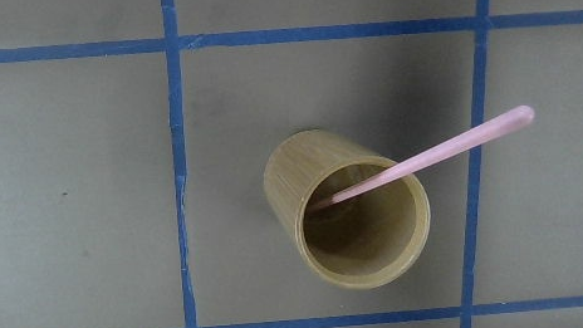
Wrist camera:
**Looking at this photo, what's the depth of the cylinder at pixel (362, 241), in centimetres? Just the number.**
41

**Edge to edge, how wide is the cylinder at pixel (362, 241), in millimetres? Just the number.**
79

